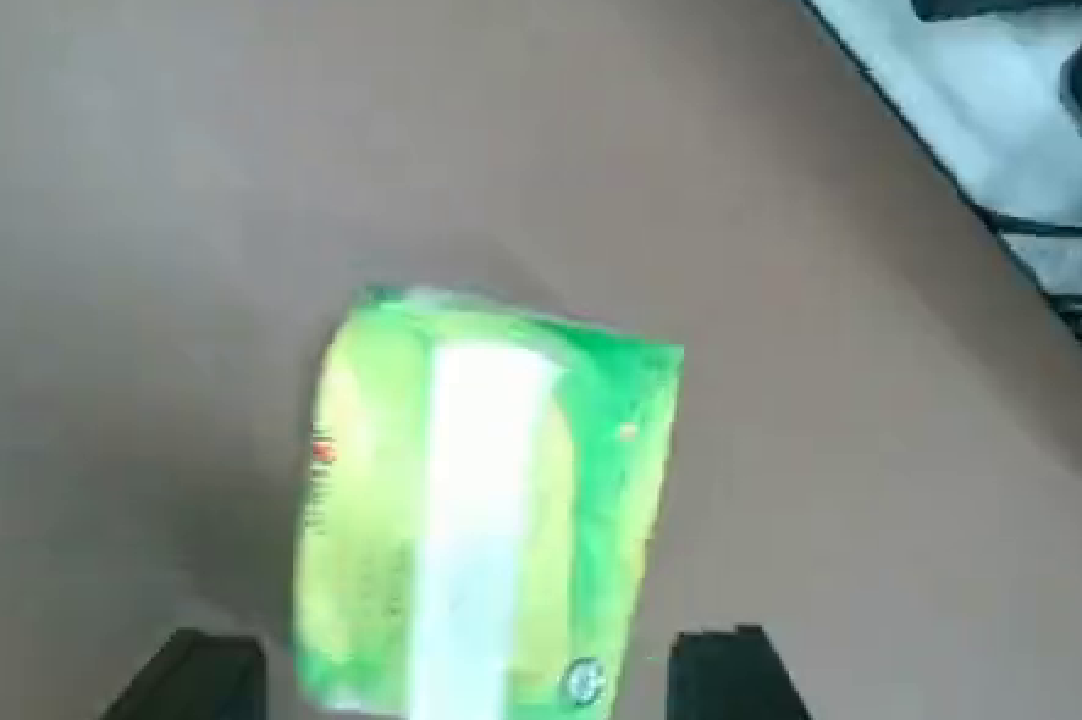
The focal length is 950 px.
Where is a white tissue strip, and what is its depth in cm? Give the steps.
Location: (487, 386)
Edges: (419, 546), (519, 557)
Size in the image = √((519 − 419)² + (557 − 546)²) = 101 px
Physical size ≈ 3.0 cm
Depth = focal length × physical size / size in the image = 950 × 3.0 / 101 = 28.2 cm
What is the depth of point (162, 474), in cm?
31.0
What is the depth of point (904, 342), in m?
0.401
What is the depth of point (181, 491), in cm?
31.2
